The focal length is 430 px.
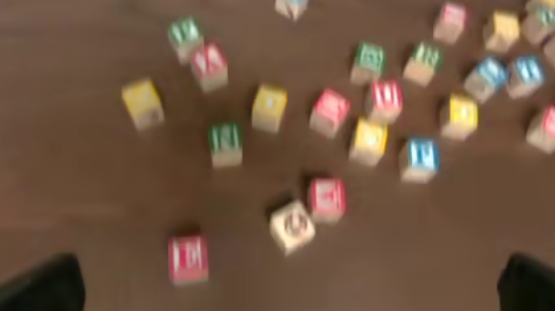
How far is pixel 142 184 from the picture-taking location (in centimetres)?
42.4

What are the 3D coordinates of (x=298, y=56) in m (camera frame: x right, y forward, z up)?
(0.025, 0.495, 0.116)

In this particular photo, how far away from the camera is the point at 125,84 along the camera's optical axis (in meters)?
0.46

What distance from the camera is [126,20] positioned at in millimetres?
495

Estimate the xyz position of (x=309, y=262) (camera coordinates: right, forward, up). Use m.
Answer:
(0.030, 0.407, -0.099)

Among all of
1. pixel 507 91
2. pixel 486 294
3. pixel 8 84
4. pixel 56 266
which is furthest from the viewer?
pixel 507 91

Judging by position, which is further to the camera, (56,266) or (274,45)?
(274,45)

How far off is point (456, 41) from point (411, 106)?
0.397 feet

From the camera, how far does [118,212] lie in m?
0.41

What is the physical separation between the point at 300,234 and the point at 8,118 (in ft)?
1.04

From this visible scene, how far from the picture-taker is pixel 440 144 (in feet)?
1.52

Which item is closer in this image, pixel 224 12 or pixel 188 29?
pixel 188 29

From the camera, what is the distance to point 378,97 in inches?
17.49

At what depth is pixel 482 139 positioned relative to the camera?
472mm

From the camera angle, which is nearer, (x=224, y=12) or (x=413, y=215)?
(x=413, y=215)

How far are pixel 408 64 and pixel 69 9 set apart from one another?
0.40 m

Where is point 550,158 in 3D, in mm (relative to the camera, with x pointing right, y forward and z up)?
(304, 469, -3)

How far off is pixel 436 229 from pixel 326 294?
0.422 ft

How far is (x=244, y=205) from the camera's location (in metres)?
0.42

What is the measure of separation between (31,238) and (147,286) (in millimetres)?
116

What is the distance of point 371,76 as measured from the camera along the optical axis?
0.47 m

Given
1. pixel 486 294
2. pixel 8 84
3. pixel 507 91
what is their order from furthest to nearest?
pixel 507 91 > pixel 8 84 > pixel 486 294
